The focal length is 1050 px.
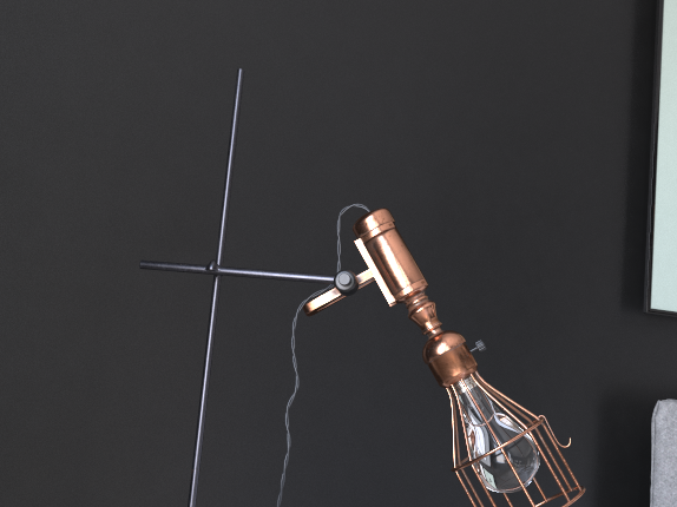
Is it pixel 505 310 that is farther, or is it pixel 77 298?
pixel 505 310

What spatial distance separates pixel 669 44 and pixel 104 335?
1.71 meters

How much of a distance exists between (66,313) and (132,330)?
14 centimetres

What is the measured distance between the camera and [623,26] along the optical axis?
285 centimetres

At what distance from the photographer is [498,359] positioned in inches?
103

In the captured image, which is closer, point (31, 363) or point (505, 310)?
point (31, 363)

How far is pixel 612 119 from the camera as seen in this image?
2.81m

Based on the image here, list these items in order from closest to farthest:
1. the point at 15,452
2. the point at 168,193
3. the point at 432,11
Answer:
the point at 15,452 → the point at 168,193 → the point at 432,11

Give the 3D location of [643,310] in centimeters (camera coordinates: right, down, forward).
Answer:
(81, 15, 274)

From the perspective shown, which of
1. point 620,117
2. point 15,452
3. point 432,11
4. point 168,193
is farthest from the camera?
point 620,117

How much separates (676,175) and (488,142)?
22.3 inches

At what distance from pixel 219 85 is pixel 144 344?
61 cm

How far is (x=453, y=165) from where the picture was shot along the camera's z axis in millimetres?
2612

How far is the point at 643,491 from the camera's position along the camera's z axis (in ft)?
9.00

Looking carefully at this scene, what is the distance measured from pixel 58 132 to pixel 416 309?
0.97m

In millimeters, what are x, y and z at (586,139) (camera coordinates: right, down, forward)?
(666, -305, 2774)

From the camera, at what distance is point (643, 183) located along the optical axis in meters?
2.83

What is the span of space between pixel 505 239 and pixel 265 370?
714 mm

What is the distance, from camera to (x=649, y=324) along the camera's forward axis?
2799 millimetres

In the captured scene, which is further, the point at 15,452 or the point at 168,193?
the point at 168,193

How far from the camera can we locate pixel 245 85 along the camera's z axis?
2.42 meters

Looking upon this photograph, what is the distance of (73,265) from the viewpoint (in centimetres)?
224

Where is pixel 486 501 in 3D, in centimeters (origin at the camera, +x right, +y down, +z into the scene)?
(36, 61, 257)
